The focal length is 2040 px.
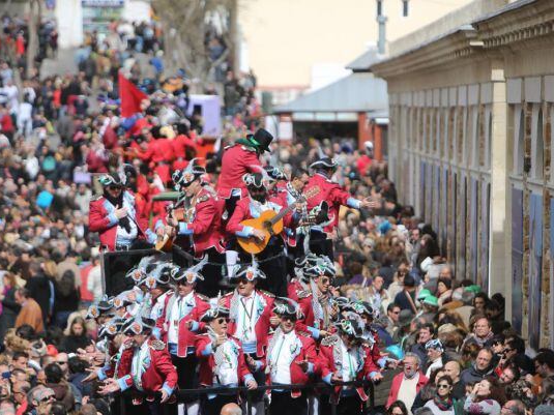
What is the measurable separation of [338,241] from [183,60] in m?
45.6

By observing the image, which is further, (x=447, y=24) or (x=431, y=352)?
(x=447, y=24)

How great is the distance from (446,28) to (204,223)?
1984 cm

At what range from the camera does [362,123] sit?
220ft

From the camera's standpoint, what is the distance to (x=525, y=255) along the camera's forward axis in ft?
81.6

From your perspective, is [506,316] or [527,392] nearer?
[527,392]

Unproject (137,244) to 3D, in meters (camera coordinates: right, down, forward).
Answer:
(-1.36, 0.36, 19.83)

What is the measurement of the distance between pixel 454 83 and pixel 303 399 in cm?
1846

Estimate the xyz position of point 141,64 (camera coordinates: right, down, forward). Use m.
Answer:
(-4.46, -4.70, 66.83)

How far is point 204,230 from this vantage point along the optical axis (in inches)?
630

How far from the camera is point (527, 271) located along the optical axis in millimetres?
24766

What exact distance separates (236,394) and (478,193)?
48.2ft

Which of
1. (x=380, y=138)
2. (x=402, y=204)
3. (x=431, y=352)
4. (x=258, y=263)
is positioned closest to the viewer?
(x=258, y=263)

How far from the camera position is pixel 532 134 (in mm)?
24766

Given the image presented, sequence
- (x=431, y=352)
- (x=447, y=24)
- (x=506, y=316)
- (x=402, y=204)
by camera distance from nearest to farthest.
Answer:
(x=431, y=352) → (x=506, y=316) → (x=447, y=24) → (x=402, y=204)

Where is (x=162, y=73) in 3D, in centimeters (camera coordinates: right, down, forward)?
(-344, -400, 6091)

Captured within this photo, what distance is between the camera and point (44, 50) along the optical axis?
7211 centimetres

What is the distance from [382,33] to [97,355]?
33444mm

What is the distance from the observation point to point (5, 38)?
69.2 m

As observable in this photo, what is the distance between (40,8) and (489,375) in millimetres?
62623

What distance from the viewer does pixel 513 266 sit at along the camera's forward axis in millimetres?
26156

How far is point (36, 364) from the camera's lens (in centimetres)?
2049

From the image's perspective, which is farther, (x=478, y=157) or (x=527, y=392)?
(x=478, y=157)
